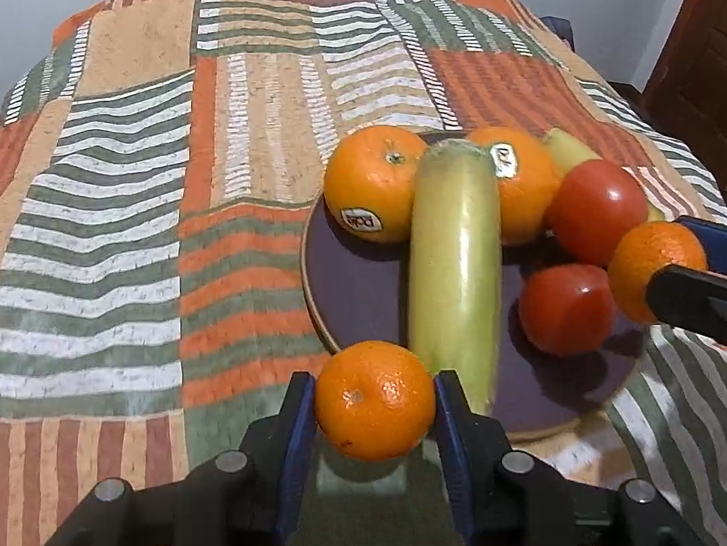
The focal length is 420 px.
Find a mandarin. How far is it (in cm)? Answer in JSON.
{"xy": [374, 400], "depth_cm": 10.3}
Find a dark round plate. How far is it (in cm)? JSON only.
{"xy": [369, 302], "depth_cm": 19.6}
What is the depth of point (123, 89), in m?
0.291
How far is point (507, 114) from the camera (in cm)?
31.7
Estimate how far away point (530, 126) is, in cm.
30.1
